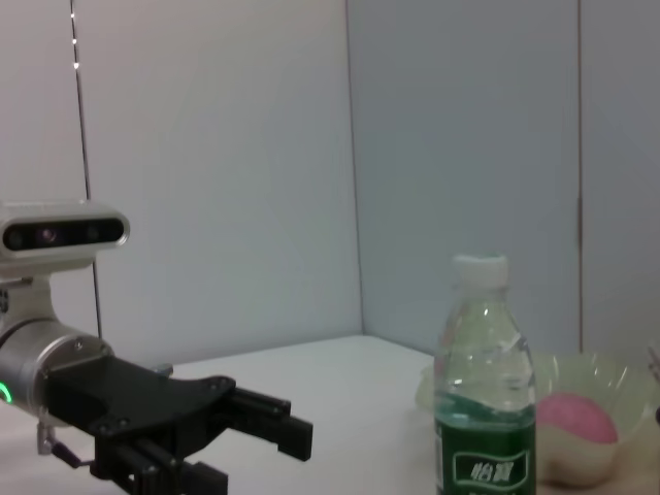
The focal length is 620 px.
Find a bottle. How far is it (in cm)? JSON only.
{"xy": [485, 371], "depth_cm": 35.1}
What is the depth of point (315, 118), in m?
0.91
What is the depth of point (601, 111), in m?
0.58
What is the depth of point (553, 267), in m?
0.64
